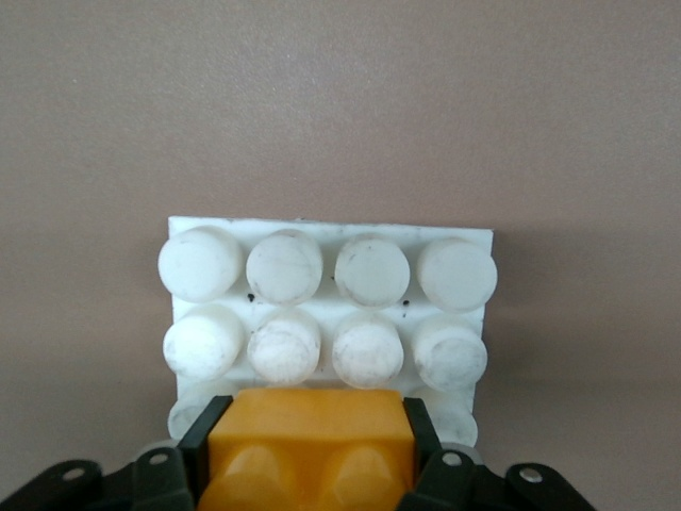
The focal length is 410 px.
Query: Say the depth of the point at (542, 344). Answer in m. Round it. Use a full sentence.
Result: The distance between the lens and the point at (542, 344) is 0.18 m.
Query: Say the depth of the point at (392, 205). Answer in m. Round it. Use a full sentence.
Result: The distance between the lens and the point at (392, 205) is 0.16 m.
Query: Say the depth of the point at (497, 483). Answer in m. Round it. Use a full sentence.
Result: The distance between the lens and the point at (497, 483) is 0.11 m.
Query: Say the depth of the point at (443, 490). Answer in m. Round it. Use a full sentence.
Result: The distance between the lens and the point at (443, 490) is 0.10 m.
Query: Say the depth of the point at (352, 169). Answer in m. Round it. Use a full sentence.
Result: The distance between the lens and the point at (352, 169) is 0.16 m.
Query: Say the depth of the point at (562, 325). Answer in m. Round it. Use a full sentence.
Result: The distance between the lens and the point at (562, 325) is 0.17 m.
